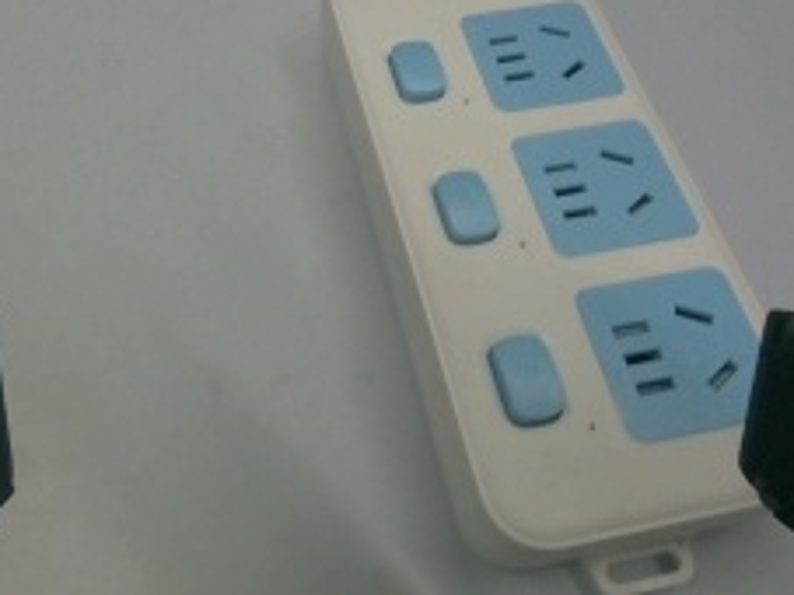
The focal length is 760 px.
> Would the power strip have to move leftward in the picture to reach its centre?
yes
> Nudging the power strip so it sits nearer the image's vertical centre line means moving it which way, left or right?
left
